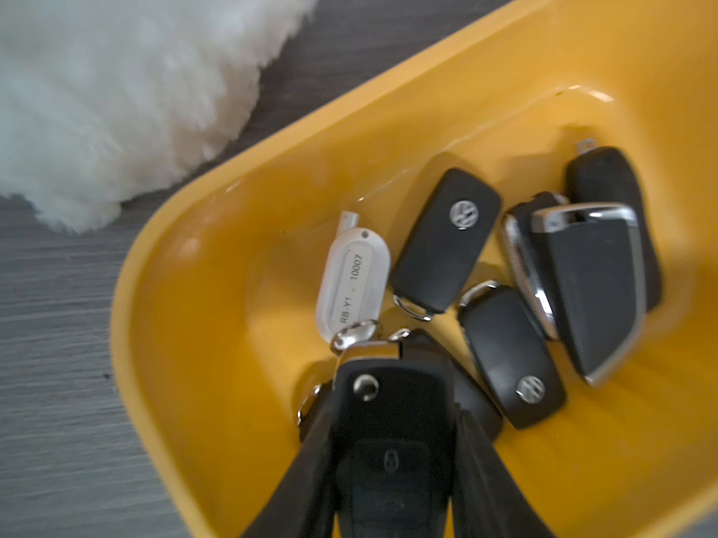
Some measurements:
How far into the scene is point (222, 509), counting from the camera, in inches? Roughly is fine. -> ~4 inches
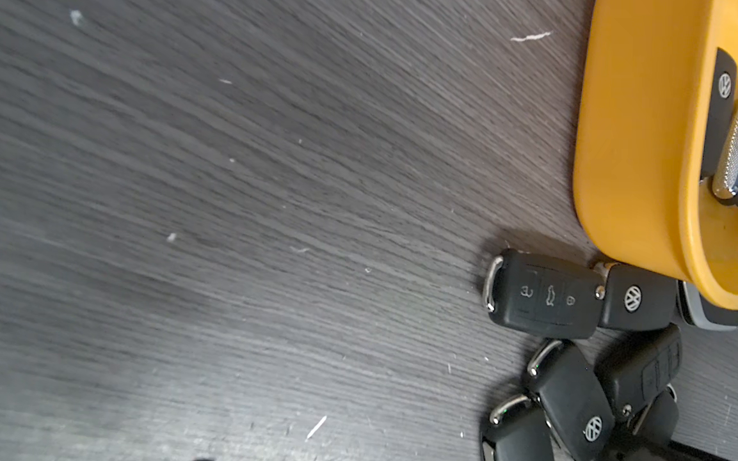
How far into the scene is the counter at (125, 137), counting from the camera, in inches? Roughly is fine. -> ~5 inches
